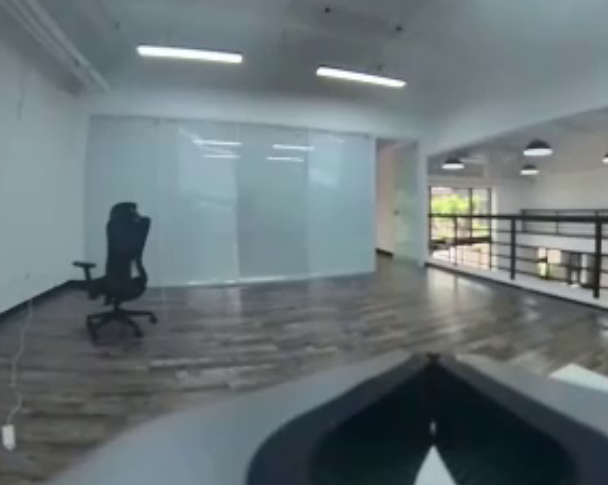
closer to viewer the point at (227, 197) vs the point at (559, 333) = the point at (559, 333)
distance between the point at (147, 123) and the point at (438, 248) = 4.4 m
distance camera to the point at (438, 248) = 4.7 m
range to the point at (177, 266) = 4.4 m
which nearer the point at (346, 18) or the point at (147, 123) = the point at (346, 18)
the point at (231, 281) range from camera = 4.5 m
